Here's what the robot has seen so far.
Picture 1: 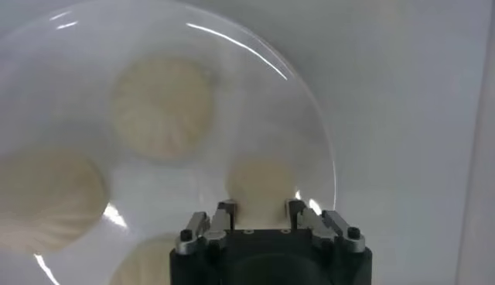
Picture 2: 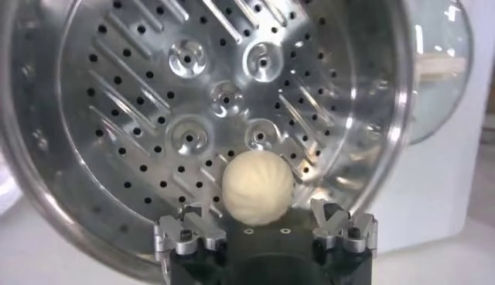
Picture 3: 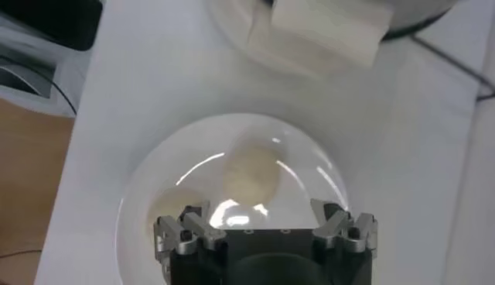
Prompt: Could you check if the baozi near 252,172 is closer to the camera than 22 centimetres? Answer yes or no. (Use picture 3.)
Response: No.

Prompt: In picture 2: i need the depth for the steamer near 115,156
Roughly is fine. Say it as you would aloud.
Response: Twenty-three centimetres.

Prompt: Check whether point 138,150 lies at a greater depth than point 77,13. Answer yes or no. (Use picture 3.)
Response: No.

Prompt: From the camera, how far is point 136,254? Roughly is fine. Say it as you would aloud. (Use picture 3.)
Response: Thirty-two centimetres.

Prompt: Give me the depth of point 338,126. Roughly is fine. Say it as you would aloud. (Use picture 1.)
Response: Twenty-five centimetres.

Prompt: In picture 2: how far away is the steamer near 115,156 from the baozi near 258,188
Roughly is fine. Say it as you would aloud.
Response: Thirteen centimetres.

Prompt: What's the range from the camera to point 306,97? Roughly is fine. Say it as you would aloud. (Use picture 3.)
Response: Thirty-seven centimetres.

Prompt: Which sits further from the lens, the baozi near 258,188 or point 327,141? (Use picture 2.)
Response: Point 327,141.

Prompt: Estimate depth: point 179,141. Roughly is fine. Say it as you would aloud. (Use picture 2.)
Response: Twenty-five centimetres.

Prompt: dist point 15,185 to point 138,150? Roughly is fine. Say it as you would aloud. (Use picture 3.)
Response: One hundred one centimetres.

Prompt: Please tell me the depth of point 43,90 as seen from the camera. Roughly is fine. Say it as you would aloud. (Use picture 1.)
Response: Twenty-two centimetres.

